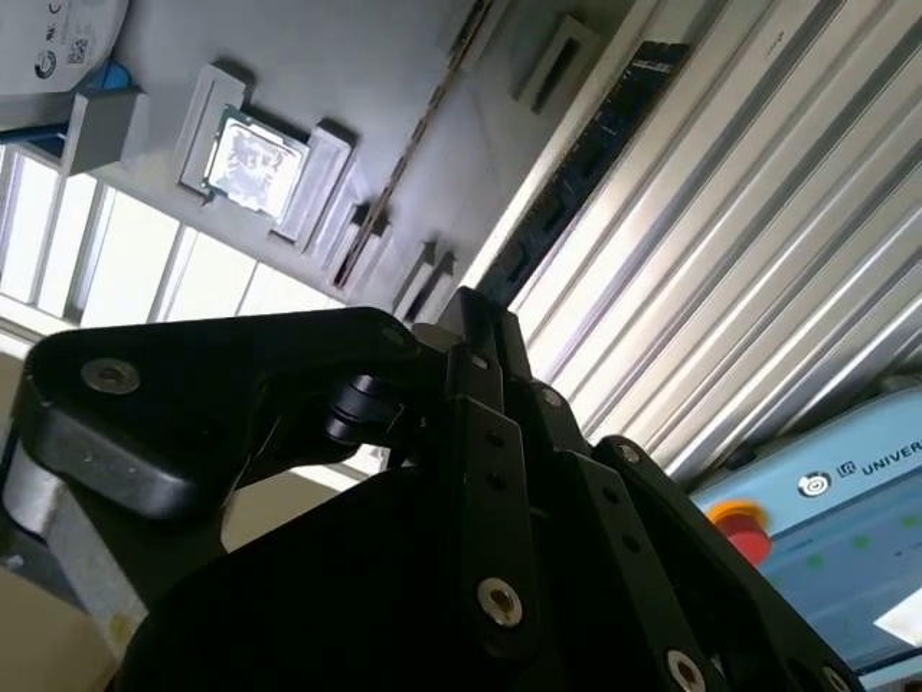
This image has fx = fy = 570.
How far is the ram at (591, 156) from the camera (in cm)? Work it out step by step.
Physical size ≈ 7.6 cm
Opposite edges: (493, 300), (669, 43)
Apparent size = √((669 − 493)² + (300 − 43)²) = 311 px
Distance from the camera = focal length × physical size ÷ apparent size = 570 × 7.6 ÷ 311 = 13.9 cm
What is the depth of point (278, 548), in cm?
6.7
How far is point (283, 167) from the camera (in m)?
0.241
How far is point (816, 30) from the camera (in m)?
0.234
